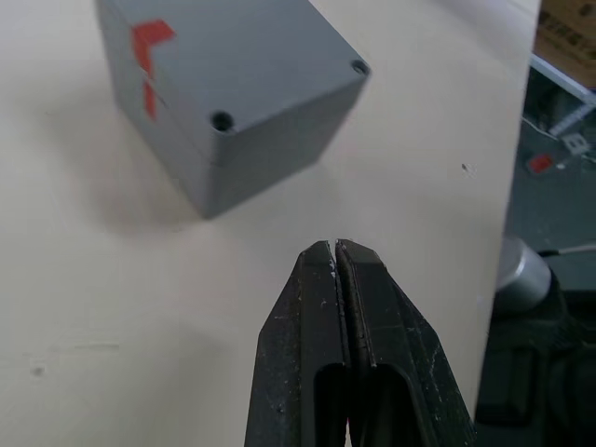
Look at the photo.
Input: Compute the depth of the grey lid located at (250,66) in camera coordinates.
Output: 12.2 cm
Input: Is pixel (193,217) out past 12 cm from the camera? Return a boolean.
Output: True
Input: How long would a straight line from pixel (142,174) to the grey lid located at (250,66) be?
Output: 7.2 cm
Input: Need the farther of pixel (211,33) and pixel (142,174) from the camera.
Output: Pixel (142,174)
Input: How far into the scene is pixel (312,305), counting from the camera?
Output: 6.8 cm
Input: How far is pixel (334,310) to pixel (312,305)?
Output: 0.4 cm
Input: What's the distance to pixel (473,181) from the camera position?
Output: 22.9 cm
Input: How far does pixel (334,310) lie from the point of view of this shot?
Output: 6.7 cm
